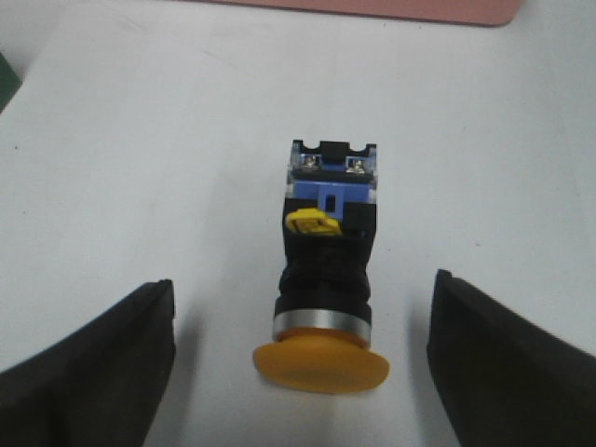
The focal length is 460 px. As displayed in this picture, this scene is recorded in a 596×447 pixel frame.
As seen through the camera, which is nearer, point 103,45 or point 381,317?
point 381,317

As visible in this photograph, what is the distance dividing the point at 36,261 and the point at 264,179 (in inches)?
3.72

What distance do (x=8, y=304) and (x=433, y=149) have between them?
0.179 metres

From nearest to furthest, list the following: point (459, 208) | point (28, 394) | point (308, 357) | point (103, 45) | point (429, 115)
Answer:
1. point (28, 394)
2. point (308, 357)
3. point (459, 208)
4. point (429, 115)
5. point (103, 45)

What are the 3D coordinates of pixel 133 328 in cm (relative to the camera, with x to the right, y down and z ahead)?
(-3.3, 2.5, 9.2)

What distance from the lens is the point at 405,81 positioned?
0.727ft

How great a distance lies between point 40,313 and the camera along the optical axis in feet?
0.548

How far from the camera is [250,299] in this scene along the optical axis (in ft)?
0.549

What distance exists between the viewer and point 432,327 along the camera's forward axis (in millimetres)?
117

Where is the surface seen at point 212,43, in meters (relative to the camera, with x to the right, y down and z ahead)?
(-0.045, -0.084, 0.242)

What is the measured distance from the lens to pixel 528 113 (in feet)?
0.685

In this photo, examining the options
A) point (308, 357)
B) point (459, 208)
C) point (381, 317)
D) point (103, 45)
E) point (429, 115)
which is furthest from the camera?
point (103, 45)

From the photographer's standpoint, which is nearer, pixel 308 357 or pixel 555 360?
pixel 555 360

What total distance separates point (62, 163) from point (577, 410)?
20.5 cm

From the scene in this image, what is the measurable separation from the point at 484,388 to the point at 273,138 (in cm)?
14.3

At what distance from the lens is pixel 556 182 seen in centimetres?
18.9

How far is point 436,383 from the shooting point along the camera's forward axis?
112mm

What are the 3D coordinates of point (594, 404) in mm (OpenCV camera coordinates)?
(40, 27, 62)

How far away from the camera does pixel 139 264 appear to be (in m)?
0.176

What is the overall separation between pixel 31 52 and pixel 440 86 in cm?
21.2

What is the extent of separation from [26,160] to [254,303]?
12.5 cm

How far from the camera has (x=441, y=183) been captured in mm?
190
